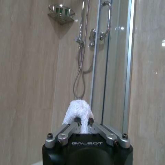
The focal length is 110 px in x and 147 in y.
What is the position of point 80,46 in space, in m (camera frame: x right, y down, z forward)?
(-0.015, -0.279, 1.164)

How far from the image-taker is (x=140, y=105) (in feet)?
2.703

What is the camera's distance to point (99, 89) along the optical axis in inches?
36.05

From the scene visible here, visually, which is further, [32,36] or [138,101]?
[32,36]

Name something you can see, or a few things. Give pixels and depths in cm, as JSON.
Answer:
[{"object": "shower hose", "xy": [80, 68], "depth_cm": 116.3}, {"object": "towel", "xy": [78, 110], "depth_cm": 21.0}]

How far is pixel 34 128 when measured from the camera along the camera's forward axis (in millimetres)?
1160

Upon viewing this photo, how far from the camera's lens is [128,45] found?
899 mm

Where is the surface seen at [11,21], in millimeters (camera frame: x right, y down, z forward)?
(-616, -400, 946)

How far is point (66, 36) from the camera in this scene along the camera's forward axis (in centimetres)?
134.3

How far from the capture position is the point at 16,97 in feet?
3.295

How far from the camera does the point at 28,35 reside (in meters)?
1.068

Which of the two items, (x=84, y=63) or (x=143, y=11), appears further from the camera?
(x=84, y=63)

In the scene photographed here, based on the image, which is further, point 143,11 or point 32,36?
point 32,36

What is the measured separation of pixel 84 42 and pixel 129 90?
57.7 cm

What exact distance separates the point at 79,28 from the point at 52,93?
0.641 metres

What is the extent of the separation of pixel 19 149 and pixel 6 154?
11.5 cm

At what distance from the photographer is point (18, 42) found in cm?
100.1

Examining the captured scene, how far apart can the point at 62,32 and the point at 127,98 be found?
97.3 cm
